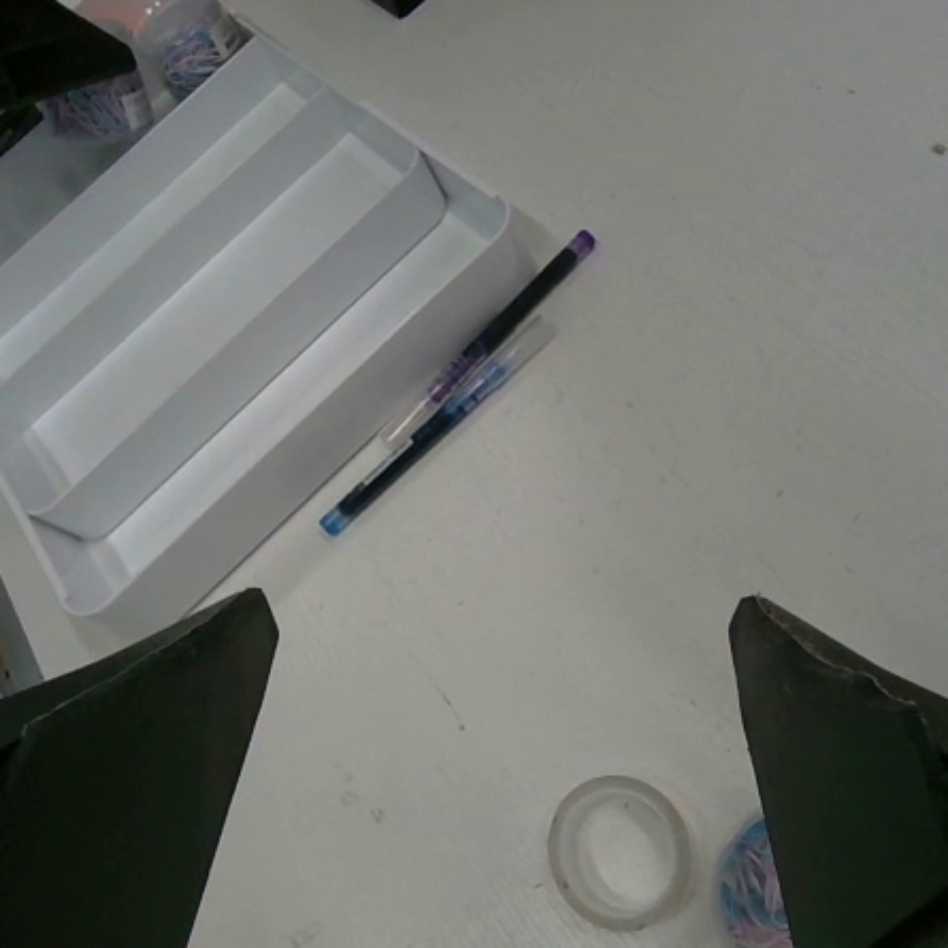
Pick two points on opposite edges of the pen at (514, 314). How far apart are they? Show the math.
Physical size ≈ 14.1 cm
Edge pixels: (386, 444), (592, 236)
Apparent size = √((592 - 386)² + (444 - 236)²) = 293 px
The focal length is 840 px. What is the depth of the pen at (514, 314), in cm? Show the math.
Depth = focal length · physical size / apparent size = 840 · 14.1 / 293 = 40.4 cm
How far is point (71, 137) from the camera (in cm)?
49.9
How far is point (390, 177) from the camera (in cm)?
46.0
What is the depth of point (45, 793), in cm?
8.2
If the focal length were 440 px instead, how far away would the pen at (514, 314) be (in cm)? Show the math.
Depth = focal length · physical size / apparent size = 440 · 14.1 / 293 = 21.2 cm
